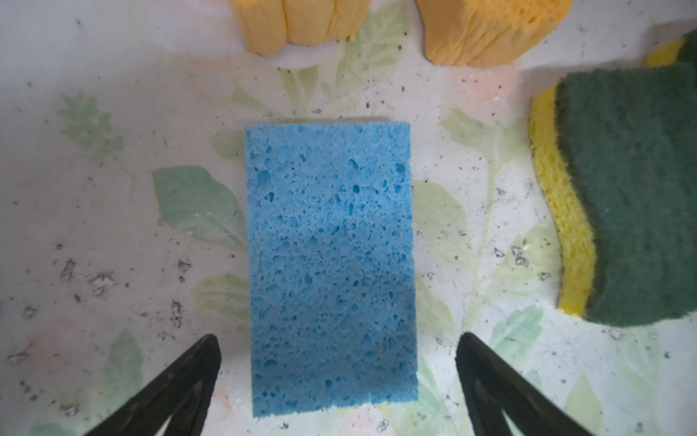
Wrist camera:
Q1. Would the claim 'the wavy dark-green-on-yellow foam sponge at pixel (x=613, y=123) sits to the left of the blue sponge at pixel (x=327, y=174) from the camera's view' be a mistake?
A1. Yes.

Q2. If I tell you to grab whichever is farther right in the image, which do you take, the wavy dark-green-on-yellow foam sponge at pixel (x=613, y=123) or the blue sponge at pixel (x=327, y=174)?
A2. The wavy dark-green-on-yellow foam sponge.

